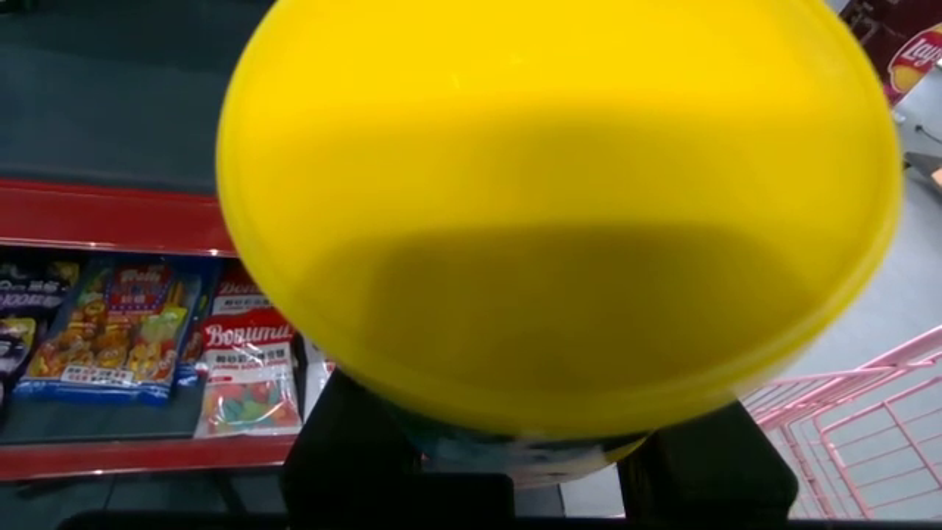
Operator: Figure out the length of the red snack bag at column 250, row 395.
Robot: ~161 mm
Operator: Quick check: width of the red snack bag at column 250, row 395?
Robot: ~106 mm
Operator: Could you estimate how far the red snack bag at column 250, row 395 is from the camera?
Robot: ~630 mm
